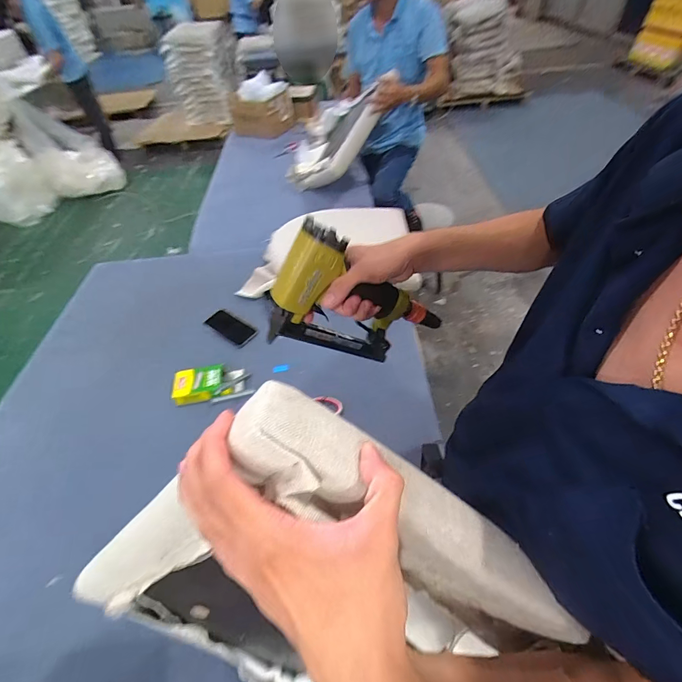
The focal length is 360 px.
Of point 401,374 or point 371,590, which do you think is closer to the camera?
point 371,590

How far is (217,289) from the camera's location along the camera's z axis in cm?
127.2

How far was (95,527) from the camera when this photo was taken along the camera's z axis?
710mm

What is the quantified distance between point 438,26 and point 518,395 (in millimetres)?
1537

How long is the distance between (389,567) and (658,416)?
0.505 ft

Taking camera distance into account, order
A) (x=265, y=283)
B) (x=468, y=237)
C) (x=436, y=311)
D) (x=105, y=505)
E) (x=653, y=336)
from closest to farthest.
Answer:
1. (x=653, y=336)
2. (x=468, y=237)
3. (x=105, y=505)
4. (x=265, y=283)
5. (x=436, y=311)

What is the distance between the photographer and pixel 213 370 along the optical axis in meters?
0.873

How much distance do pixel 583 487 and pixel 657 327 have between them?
10.3cm

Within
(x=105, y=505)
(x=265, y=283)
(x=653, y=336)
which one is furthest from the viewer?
(x=265, y=283)

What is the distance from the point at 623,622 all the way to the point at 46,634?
2.625 ft

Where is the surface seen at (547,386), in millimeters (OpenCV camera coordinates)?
(156, 34, 272)

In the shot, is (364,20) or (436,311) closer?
(364,20)

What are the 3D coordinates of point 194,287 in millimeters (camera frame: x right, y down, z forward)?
(-510, -185, 1254)

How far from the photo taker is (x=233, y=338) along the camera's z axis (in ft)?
3.199

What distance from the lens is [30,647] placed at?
0.569m

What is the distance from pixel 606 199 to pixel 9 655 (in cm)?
99.3

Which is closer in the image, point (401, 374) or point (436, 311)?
point (401, 374)

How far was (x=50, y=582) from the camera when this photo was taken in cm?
63.0

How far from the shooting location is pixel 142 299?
1227mm

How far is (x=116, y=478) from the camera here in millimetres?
786

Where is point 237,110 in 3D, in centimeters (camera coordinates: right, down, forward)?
(-58.6, -131.0, 204.2)

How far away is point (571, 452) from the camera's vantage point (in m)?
0.230

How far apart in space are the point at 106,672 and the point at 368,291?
0.689m
